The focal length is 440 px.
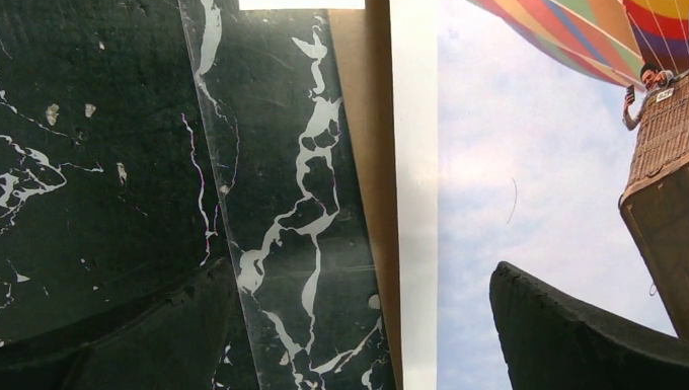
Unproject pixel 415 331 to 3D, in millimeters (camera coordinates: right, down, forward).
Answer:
(32, 61, 191)

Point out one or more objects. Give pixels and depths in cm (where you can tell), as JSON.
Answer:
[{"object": "clear sheet", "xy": [281, 222]}, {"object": "brown backing board", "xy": [372, 171], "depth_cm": 18.6}]

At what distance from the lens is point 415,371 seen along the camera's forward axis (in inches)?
7.78

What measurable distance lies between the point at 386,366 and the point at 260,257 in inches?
3.54

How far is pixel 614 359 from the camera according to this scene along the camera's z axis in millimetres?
71

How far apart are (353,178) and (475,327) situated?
0.09 m

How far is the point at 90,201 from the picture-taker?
168mm

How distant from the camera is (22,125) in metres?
0.16

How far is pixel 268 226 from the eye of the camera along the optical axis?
0.19 meters

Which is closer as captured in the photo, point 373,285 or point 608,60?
point 608,60

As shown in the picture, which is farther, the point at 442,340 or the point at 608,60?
the point at 442,340

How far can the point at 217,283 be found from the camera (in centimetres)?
13.4

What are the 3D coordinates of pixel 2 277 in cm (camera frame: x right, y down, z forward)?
(-12.9, 3.1, 16.9)

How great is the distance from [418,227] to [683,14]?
13.7 cm

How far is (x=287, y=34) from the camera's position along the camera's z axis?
16.5cm

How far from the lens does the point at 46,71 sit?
0.502 ft

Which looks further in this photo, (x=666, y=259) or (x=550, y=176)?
(x=666, y=259)

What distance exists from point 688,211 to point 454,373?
5.69 inches
